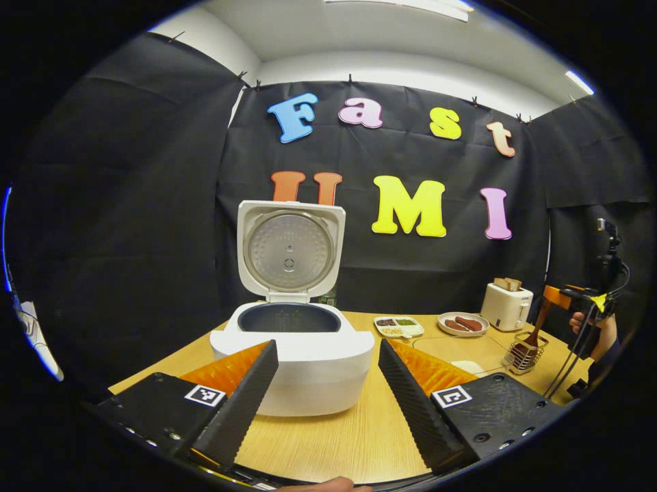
Camera-to-pixel [305, 401] range? Roughly is fine.
around 21 centimetres
Let me know how far beyond pixel [313, 339] pixel [293, 209] sits along the viewing direction. Roughly is fine.
around 18 centimetres
I want to know how far pixel [432, 211] is from the camera. Roughly is fine.
around 84 centimetres
Give me the depth of pixel [297, 295]. Roughly is fine.
around 48 centimetres
Along the viewing direction, how far away is pixel [405, 227]? Roughly is fine.
around 86 centimetres
what is distance of pixel [217, 138] to the camera
Roughly is fine.
around 80 centimetres
